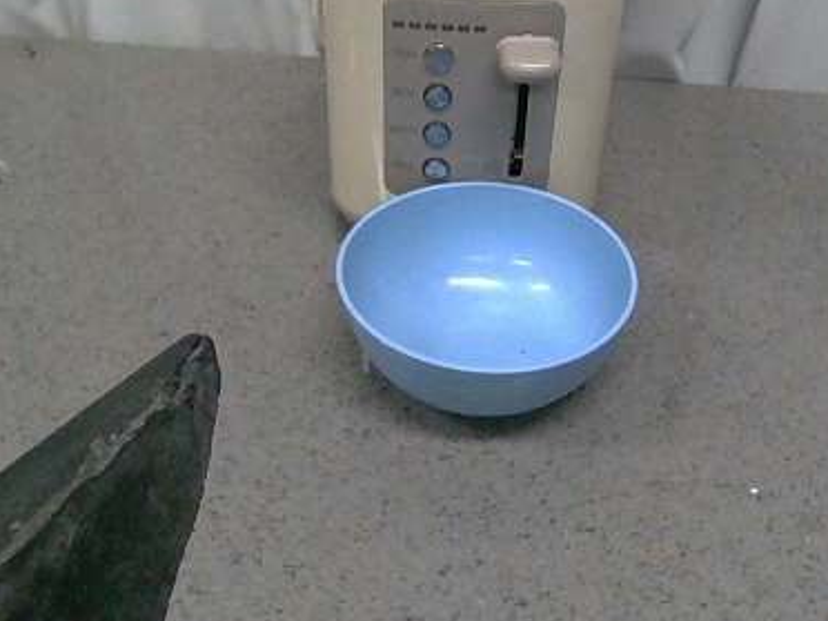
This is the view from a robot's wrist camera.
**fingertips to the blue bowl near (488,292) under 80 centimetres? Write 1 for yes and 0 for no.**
1

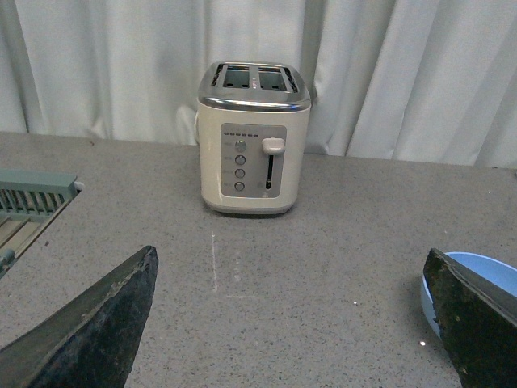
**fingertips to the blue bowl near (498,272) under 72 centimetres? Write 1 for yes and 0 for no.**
1

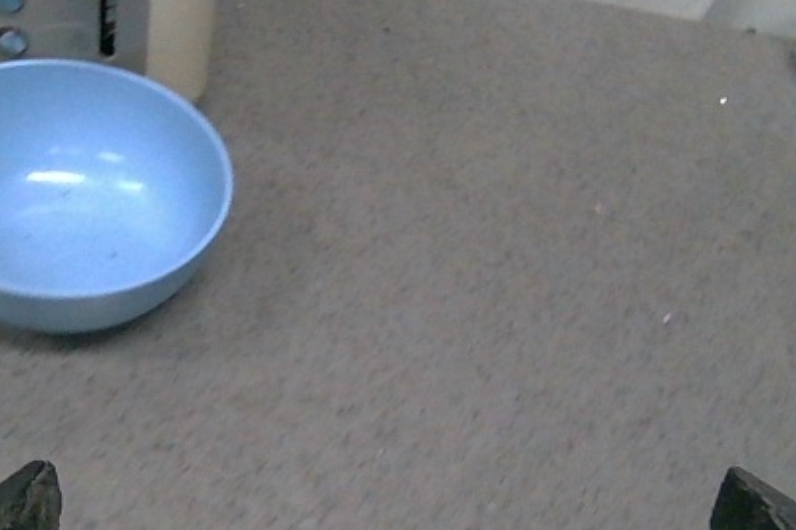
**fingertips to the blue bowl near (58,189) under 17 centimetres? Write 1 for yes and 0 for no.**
0

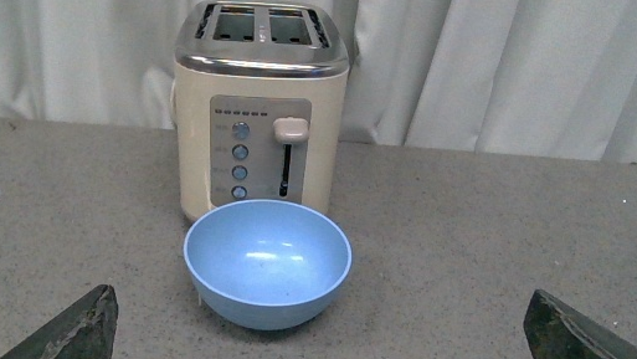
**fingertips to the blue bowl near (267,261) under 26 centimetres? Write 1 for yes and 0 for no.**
0

